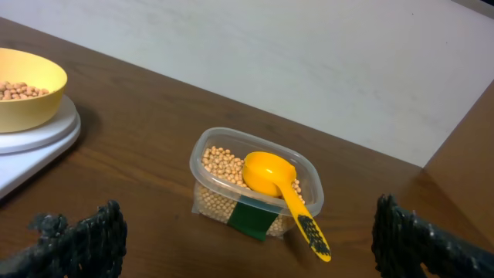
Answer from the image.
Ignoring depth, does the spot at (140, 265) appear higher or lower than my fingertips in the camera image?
Lower.
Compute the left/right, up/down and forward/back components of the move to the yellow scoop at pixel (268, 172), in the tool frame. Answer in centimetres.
2.8 cm right, 9.5 cm down and 19.0 cm forward.
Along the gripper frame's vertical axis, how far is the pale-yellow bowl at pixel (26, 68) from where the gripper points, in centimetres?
2.3 cm up.
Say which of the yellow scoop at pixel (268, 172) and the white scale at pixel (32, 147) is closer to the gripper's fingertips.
The yellow scoop.
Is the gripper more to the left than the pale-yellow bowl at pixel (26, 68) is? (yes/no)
No.
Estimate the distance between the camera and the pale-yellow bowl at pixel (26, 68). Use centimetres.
About 30.1 cm.
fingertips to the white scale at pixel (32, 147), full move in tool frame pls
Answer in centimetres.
22.2 cm left, 4.5 cm down and 15.7 cm forward.
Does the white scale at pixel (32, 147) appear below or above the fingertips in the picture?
Above.
